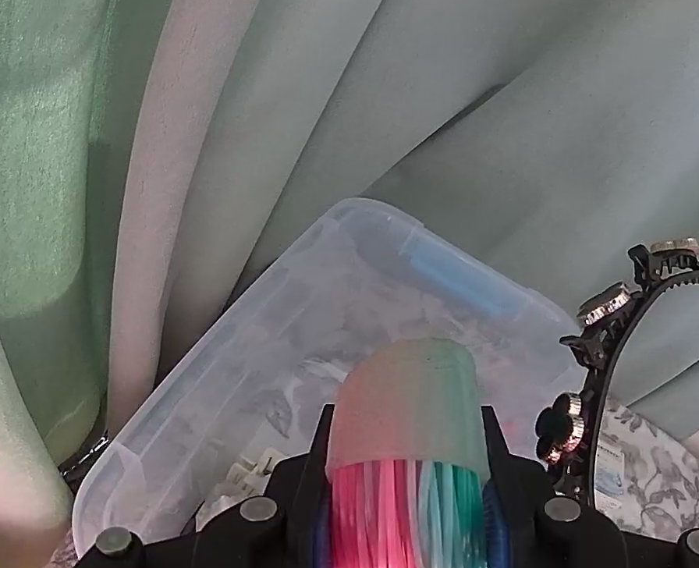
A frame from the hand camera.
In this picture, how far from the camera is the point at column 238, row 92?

29 centimeters.

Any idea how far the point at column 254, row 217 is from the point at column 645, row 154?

33 centimeters.

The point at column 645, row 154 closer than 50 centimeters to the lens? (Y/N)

Y.

